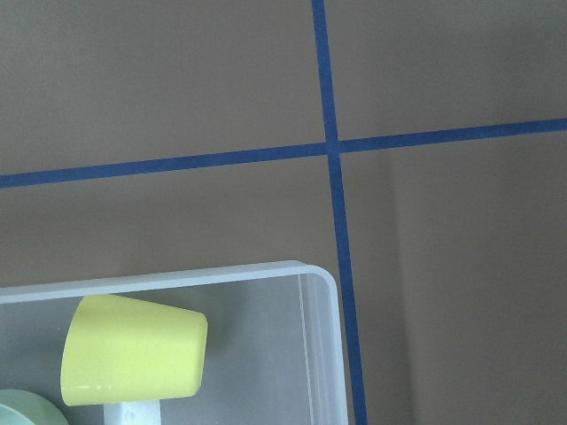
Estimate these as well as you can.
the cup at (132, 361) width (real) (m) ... 0.088
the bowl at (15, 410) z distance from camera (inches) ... 11.8
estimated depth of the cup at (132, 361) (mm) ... 265
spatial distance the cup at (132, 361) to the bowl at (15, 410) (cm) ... 11.6
